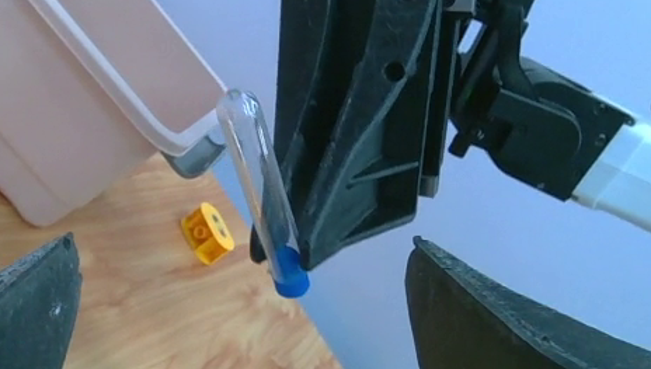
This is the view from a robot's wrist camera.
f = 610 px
Depth comparison between the spot at pixel (553, 338) and the spot at pixel (31, 188): which is farther?

the spot at pixel (31, 188)

What distance is the spot at pixel (119, 141) from the camera at, in inches?

16 inches

Would you say the spot at pixel (584, 213) sits under 40 inches away from the camera? (Y/N)

Y

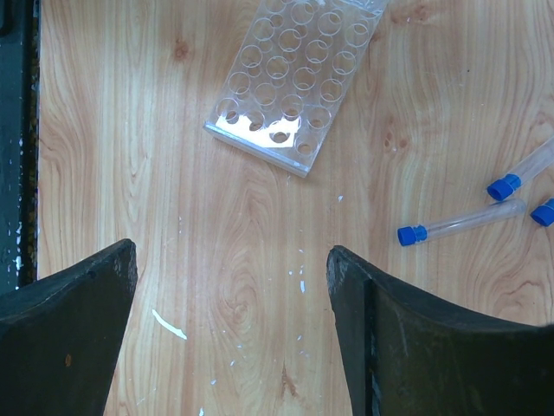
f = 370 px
Depth comparison between the spot at pixel (359, 318) and the spot at pixel (187, 262): which is farther?

the spot at pixel (187, 262)

What distance is the spot at pixel (448, 231) from the camera at, in inches?

11 inches

Would you say the spot at pixel (399, 360) sits under 5 inches away from the camera? (Y/N)

Y

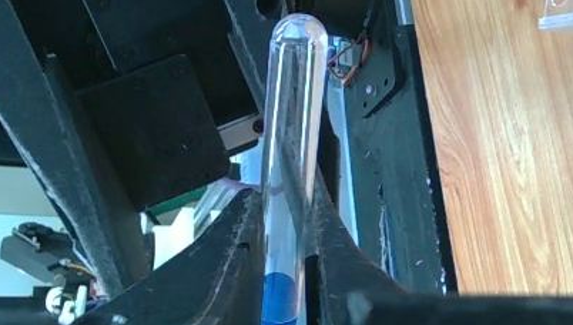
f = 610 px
Depth comparison between the spot at pixel (444, 57) and the spot at pixel (90, 140): which is farther?

the spot at pixel (444, 57)

What distance is the spot at pixel (368, 66) from the camera at, in inches?

21 inches

Would you say the spot at pixel (134, 208) sits under 4 inches away from the camera? (Y/N)

N

